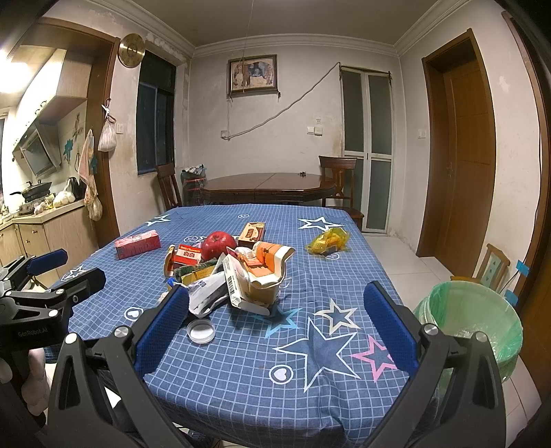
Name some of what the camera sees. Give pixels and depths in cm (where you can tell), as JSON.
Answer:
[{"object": "torn orange carton", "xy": [267, 267], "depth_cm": 31.3}, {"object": "brown box", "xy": [253, 232], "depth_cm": 54.2}, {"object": "red apple", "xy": [217, 243], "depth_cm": 40.6}, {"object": "white lid", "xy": [201, 330], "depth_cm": 25.6}, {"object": "yellow wrapper", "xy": [327, 240], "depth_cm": 47.0}, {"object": "green-lined bin", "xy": [471, 317]}]

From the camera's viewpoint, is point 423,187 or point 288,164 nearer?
point 423,187

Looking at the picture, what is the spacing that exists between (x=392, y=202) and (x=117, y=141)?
2876mm

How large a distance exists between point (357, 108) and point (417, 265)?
1.825 metres

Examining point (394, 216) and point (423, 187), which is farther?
point (394, 216)

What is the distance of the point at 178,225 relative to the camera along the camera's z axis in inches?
26.45

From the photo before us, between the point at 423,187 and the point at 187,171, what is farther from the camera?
the point at 187,171

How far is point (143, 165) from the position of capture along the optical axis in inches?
66.42

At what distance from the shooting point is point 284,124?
7.087ft

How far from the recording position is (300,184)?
1.431 metres

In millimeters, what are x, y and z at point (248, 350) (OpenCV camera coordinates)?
(-36, 151, 229)

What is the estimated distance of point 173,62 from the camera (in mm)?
1774

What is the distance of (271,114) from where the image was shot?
7.007ft

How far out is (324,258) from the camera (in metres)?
0.453

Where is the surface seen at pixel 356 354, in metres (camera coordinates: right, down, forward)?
(0.097, 0.156, 0.215)

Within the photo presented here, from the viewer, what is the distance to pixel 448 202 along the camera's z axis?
1537mm

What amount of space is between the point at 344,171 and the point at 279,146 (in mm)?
771

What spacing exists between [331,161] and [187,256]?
198.2cm
